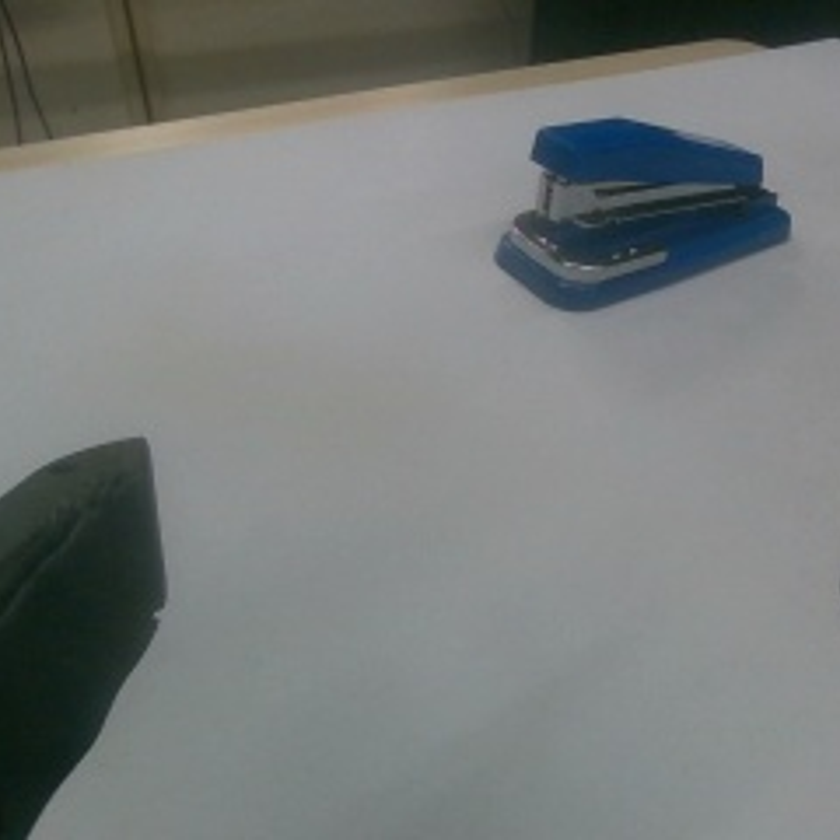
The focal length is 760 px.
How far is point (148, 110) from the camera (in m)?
1.416
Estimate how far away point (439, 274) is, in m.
0.310
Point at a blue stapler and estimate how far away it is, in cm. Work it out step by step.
Location: (656, 208)
Opposite edges: (502, 241), (757, 156)
Span in the image = sqrt((757 - 502)**2 + (241 - 156)**2) = 269 px
True span ~ 11.6 cm
Distance = focal length * true span / span in the image = 760 * 11.6 / 269 = 32.8 cm
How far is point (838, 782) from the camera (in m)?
0.158
